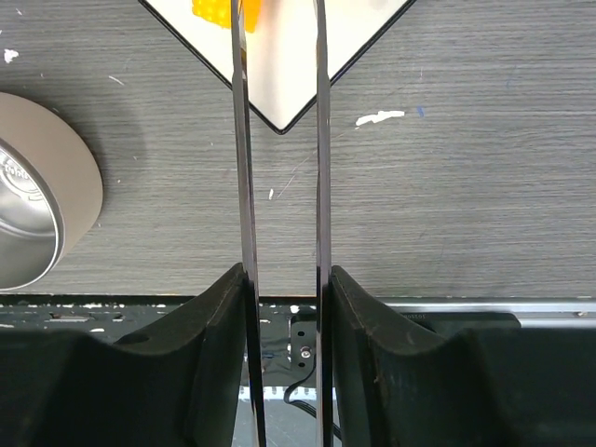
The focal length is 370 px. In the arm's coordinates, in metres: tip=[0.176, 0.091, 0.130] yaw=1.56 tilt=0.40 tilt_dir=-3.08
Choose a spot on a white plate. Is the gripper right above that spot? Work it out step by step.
White plate: at (280, 48)
Going straight down, the gripper lands at: (295, 174)
Gap right in the image ≈ -0.007 m
Gap up in the image ≈ 0.081 m
Image right, in the arm's axes = (cos(yaw), sin(yaw)) = (cos(1.56), sin(1.56)) = (0.011, 1.000)
Image up, in the arm's axes = (-sin(yaw), cos(yaw)) = (-1.000, 0.011)
Move = gap right × image right + gap up × image up = -0.007 × (0.011, 1.000) + 0.081 × (-1.000, 0.011) = (-0.081, -0.006) m
Target = tip + move = (0.176, 0.091) + (-0.081, -0.006) = (0.095, 0.085) m
Distance to move = √((-0.081)² + (-0.006)²) = 0.081 m
Lined up (within 0.02 m)? 0.081 ≥ 0.02, so no
